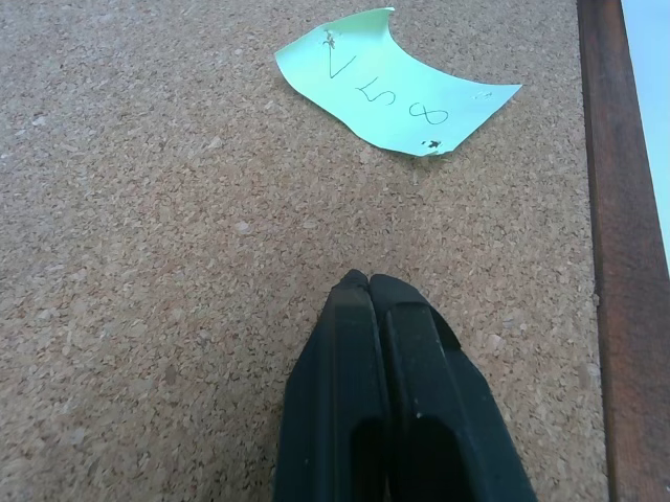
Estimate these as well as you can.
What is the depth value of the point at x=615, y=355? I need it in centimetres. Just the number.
9.7
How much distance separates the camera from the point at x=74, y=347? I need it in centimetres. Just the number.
9.6
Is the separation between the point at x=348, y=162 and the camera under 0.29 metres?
Yes
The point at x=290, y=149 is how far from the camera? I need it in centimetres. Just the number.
13.4
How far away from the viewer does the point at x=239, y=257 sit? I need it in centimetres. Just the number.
11.1
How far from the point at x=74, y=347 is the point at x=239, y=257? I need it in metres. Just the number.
0.044
